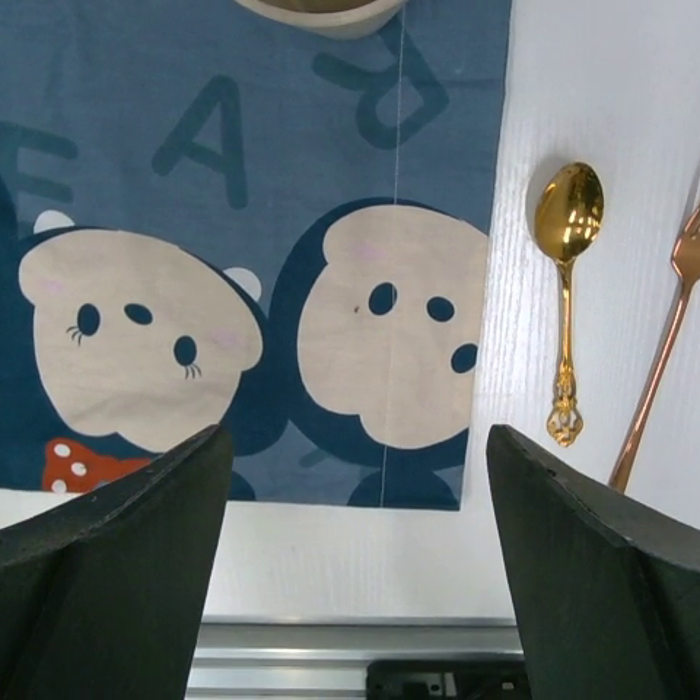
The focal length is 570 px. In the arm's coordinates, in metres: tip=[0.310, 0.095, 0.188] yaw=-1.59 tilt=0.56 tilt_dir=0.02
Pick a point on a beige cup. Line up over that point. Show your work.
Beige cup: at (347, 28)
Spot straight below the gripper: (368, 296)
Gap right in the picture ≈ -0.010 m
Gap up in the picture ≈ 0.128 m
Picture right, in the arm's axes = (cos(yaw), sin(yaw)) = (cos(-1.59), sin(-1.59)) = (-0.019, -1.000)
Picture up, in the arm's axes = (-sin(yaw), cos(yaw)) = (1.000, -0.019)
Move = gap right × picture right + gap up × picture up = -0.010 × (-0.019, -1.000) + 0.128 × (1.000, -0.019) = (0.128, 0.008) m
Goal = tip + move = (0.310, 0.095) + (0.128, 0.008) = (0.438, 0.103) m
Length of the move = √(0.128² + 0.008²) = 0.128 m
Lined up before the move (within 0.02 m)? 0.128 ≥ 0.02, so no
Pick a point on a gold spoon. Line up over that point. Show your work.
Gold spoon: at (568, 218)
Spot straight below the gripper: (368, 296)
Gap right in the picture ≈ 0.097 m
Gap up in the picture ≈ 0.045 m
Picture right, in the arm's axes = (cos(yaw), sin(yaw)) = (cos(-1.59), sin(-1.59)) = (-0.019, -1.000)
Picture up, in the arm's axes = (-sin(yaw), cos(yaw)) = (1.000, -0.019)
Move = gap right × picture right + gap up × picture up = 0.097 × (-0.019, -1.000) + 0.045 × (1.000, -0.019) = (0.043, -0.098) m
Goal = tip + move = (0.310, 0.095) + (0.043, -0.098) = (0.353, -0.003) m
Length of the move = √(0.043² + (-0.098)²) = 0.107 m
Lined up before the move (within 0.02 m)? 0.107 ≥ 0.02, so no
